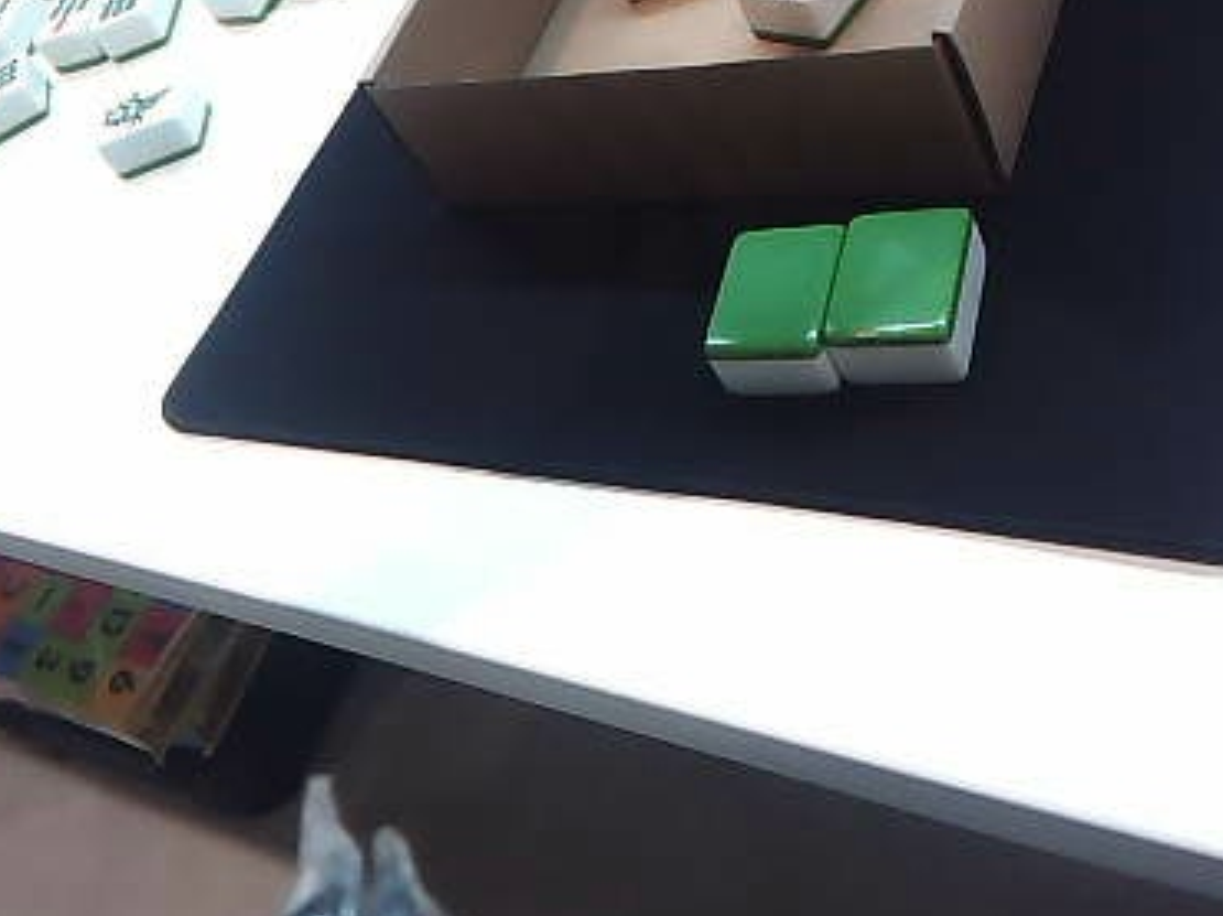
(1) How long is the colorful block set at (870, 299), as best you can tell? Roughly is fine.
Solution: It's 7 centimeters long.
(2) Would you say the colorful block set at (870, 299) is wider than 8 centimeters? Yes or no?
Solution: no
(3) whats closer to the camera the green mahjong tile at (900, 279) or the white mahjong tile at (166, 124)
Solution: The green mahjong tile is closest.
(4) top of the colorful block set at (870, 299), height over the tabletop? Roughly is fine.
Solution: Its top is 3 centimeters up.
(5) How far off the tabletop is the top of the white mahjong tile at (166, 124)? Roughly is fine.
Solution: It reaches 2 centimeters.
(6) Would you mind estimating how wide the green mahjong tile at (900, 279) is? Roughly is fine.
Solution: Roughly 3 centimeters.
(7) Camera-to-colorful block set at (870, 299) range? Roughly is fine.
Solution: It's about 39 centimeters away.
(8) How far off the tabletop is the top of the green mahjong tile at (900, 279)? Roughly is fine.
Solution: Its top is 3 centimeters up.
